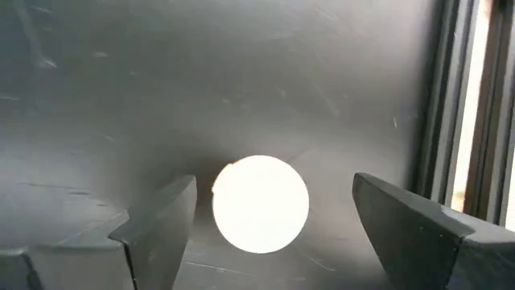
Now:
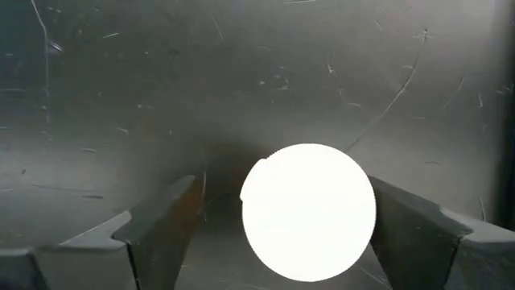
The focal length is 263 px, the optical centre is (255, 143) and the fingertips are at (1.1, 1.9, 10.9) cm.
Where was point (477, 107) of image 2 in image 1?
[394, 127]
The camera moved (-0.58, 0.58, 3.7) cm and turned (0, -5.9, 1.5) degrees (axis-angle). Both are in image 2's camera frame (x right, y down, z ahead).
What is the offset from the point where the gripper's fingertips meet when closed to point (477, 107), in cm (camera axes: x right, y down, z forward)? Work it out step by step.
Same point in image 1: (394, 127)
Lens distortion: small
Without the rotation = (394, 127) rotated by (0, 5.9, -1.5) degrees = (430, 122)
Parallax in x = 430 - 477 = -47 px
Pixels from centre = 430 - 255 = 175 px
Depth = (focal length * move right - pixels from centre * move ahead) / parallax = (263 * (-0.58) - 175 * 3.7) / (-47) = (-152.54 - 647.5) / (-47) = -800.04 / (-47) = 17.0 cm
Right of the camera ~ 14.6 cm
Down from the camera ~ -2.3 cm
From the fingertips = (right, down, depth) - fingertips = (14.6, -2.3, 17.0) - (1.1, 1.9, 10.9) = (13.5, -4.2, 6.1) cm
Would the fingertips close on that exact spot? no
